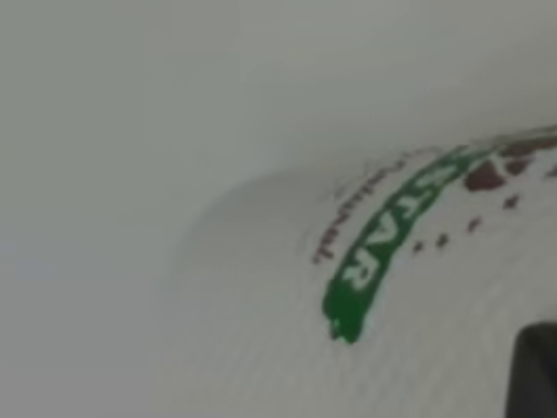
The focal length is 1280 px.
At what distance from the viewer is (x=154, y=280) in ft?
0.923

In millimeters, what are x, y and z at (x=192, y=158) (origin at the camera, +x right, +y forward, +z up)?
(-18, 278, 11)

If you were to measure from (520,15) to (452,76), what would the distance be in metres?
0.017

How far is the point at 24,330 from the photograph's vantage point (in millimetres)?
301

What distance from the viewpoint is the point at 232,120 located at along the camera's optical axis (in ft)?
0.894

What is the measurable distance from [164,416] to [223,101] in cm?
6.9

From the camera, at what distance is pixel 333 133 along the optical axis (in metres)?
0.259

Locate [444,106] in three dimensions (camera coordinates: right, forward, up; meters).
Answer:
(0.031, 0.246, 0.020)

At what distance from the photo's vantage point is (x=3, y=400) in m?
0.304

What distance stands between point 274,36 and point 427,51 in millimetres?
36

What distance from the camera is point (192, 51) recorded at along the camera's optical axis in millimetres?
280

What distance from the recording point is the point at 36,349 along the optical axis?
298mm

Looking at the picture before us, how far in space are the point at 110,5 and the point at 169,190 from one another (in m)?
0.048

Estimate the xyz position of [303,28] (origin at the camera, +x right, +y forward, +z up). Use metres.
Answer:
(0.005, 0.264, 0.037)

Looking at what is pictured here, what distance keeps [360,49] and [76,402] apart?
10.3cm

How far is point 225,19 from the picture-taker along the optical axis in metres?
0.276

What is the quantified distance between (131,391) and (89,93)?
0.069 meters

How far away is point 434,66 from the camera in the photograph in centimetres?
24.8
